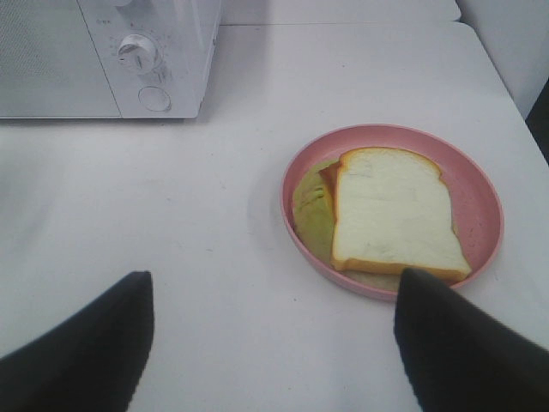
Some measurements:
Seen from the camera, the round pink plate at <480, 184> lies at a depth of 433 mm.
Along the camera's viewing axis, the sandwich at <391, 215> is 377 mm out.
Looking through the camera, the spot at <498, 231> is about 395 mm away.
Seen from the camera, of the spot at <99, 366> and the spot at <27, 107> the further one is the spot at <27, 107>.
